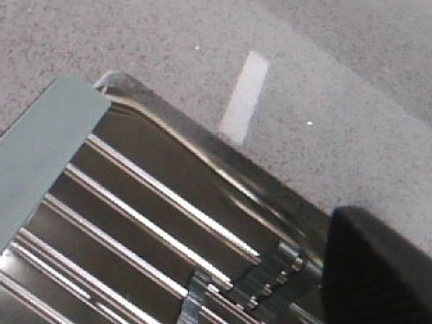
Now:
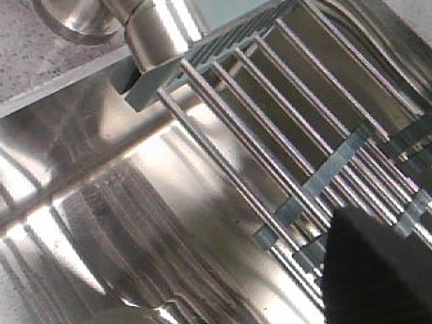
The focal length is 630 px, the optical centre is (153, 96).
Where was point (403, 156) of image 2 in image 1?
[252, 302]
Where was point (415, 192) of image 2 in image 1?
out of view
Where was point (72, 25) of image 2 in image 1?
out of view
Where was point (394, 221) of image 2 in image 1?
out of view
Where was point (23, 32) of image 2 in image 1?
out of view
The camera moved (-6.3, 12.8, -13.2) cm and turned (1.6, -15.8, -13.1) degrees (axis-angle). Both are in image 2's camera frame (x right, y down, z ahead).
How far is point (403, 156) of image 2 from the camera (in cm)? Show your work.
Match in image 1: (252, 302)
Lens distortion: small
With the camera's turn undone = (252, 302) rotated by (-1.6, 15.8, 13.1) degrees = (385, 378)
Parallax in y = 378 − 156 = 222 px
Pixels from centre = 378 − 96 = 282 px
Depth = (focal length × move down − pixels from centre × move ahead) ÷ parallax = (630 × 12.8 − 282 × (-13.2)) ÷ 222 = (8064 − (-3722.4)) ÷ 222 = 11786.4 ÷ 222 = 53.1 cm
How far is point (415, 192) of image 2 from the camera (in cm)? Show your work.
Match in image 1: out of view, so can't triangulate
Depth by eye ≈ 53.1 cm
